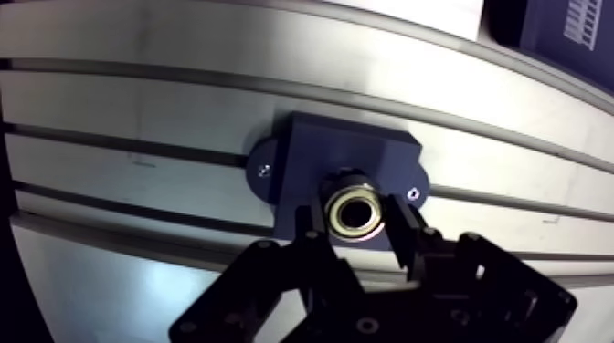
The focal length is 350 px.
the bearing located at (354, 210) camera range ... 18 centimeters
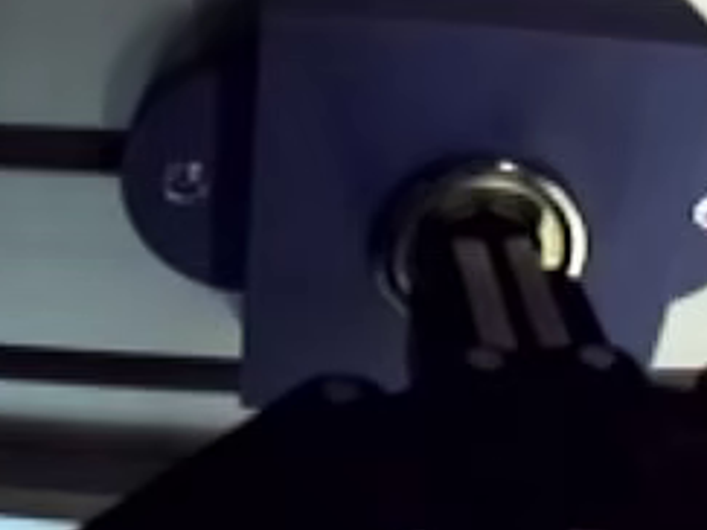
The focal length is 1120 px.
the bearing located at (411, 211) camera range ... 18 centimeters
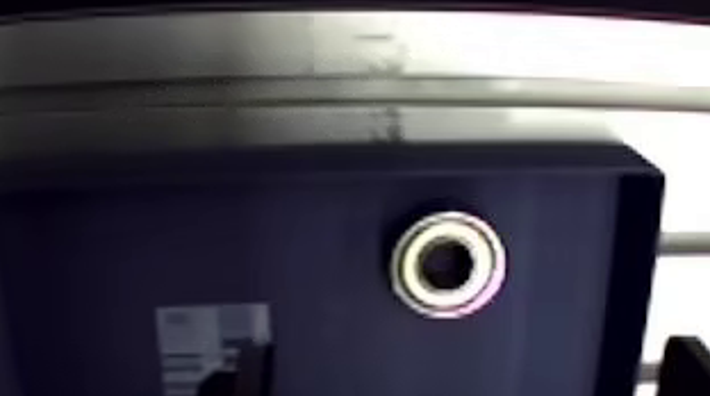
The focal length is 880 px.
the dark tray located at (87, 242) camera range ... 26 centimeters
